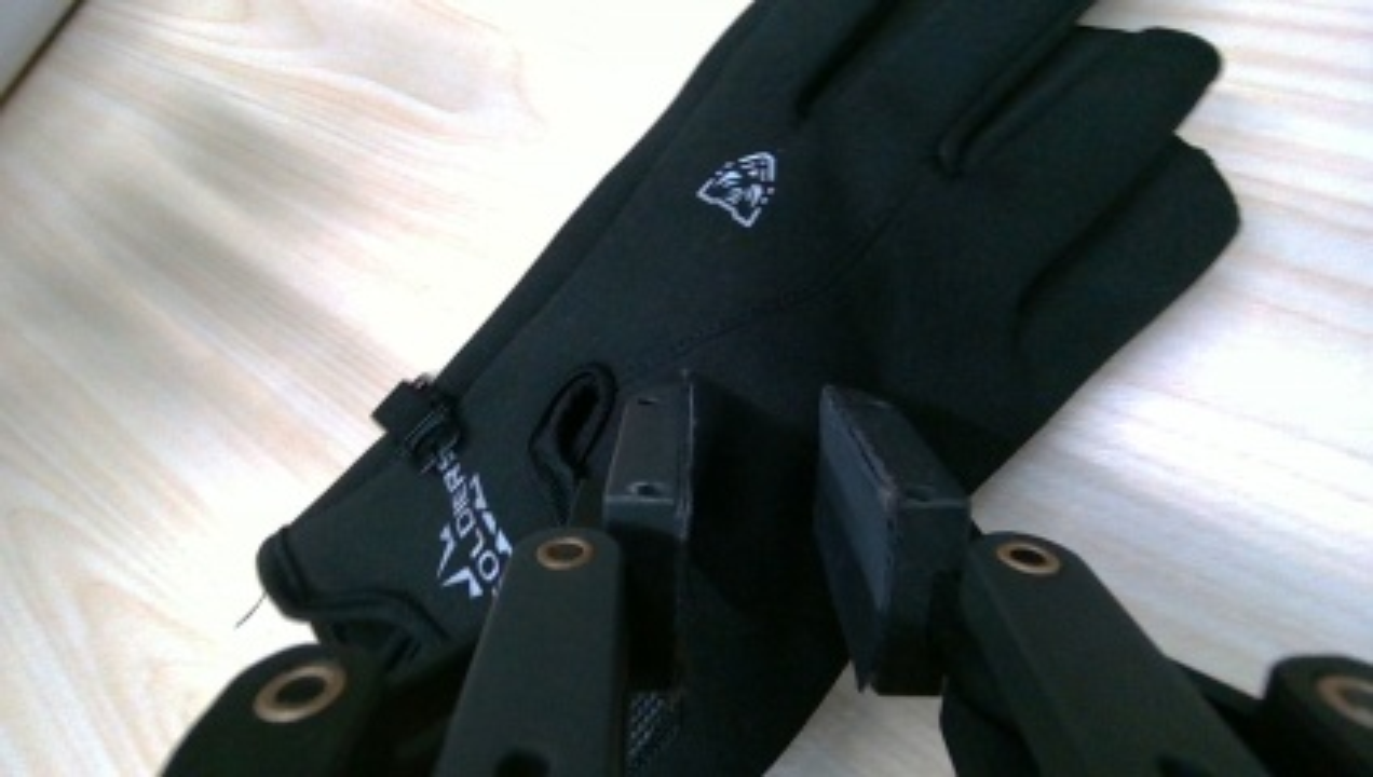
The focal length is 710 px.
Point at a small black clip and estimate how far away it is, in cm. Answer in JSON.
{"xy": [412, 412], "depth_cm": 12.8}
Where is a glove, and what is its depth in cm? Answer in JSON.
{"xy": [911, 208], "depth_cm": 10.7}
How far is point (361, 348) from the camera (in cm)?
18.1
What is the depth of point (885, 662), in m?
0.071
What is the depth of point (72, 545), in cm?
19.1
